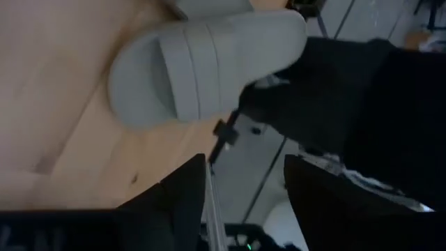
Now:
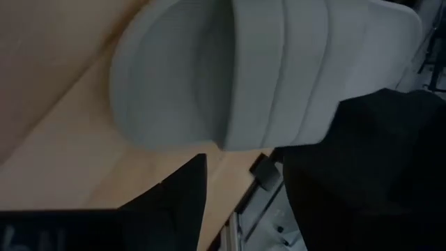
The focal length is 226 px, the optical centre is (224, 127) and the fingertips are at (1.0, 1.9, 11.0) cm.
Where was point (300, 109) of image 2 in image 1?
[214, 96]
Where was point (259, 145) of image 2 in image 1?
[198, 117]
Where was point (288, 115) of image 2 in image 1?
[208, 100]
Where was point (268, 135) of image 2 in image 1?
[201, 111]
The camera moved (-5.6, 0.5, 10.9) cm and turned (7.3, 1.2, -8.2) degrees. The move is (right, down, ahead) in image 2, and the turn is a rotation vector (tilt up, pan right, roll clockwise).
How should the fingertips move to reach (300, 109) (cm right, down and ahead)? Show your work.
In image 1: (214, 96)
Lens distortion: small
Without the rotation = (214, 96) rotated by (-7.3, -1.2, 8.2) degrees = (212, 123)
Parallax in x = 212 − 300 = -88 px
Pixels from centre = 212 − 224 = -12 px
Depth = (focal length × move right − pixels from centre × move ahead) / parallax = (226 × (-5.6) − (-12) × 10.9) / (-88) = (-1265.6 − (-130.8)) / (-88) = -1134.8 / (-88) = 12.9 cm
Right of the camera = (x − centre x) × depth / focal length = (300 − 224) × 12.9 / 226 = 4.3 cm
Down from the camera = (y − centre y) × depth / focal length = (109 − 127) × 12.9 / 226 = -1.0 cm
Offset = (right, down, depth) − fingertips = (4.3, -1.0, 12.9) − (1.0, 1.9, 11.0) = (3.3, -2.9, 1.9) cm
Is that point where the fingertips would close? no
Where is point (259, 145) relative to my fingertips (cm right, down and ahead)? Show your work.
In image 1: (198, 117)
Lens distortion: small
Without the rotation = (198, 117) rotated by (-7.3, -1.2, 8.2) degrees = (193, 142)
Parallax in x = 193 − 259 = -66 px
Pixels from centre = 193 − 224 = -31 px
Depth = (focal length × move right − pixels from centre × move ahead) / parallax = (226 × (-5.6) − (-31) × 10.9) / (-66) = (-1265.6 − (-337.9)) / (-66) = -927.7 / (-66) = 14.1 cm
Right of the camera = (x − centre x) × depth / focal length = (259 − 224) × 14.1 / 226 = 2.2 cm
Down from the camera = (y − centre y) × depth / focal length = (145 − 127) × 14.1 / 226 = 1.1 cm
Offset = (right, down, depth) − fingertips = (2.2, 1.1, 14.1) − (1.0, 1.9, 11.0) = (1.2, -0.8, 3.1) cm
Is that point where the fingertips would close? no
